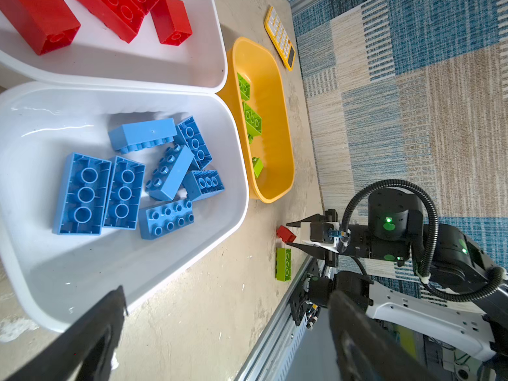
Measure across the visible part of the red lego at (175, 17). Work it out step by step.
Actual size ~ 4.3 cm
Edge pixels: (154, 24), (187, 14)
Size in the image = sqrt((187 - 154)**2 + (24 - 14)**2) = 34 px
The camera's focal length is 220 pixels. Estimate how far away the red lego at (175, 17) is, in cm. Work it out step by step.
Distance = focal length * actual size / size in the image = 220 * 4.3 / 34 = 27.8 cm
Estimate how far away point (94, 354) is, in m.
0.080
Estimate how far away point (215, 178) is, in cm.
31.1
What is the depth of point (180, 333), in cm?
28.0
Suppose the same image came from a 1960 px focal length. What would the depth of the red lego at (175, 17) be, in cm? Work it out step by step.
Distance = focal length * actual size / size in the image = 1960 * 4.3 / 34 = 247.9 cm
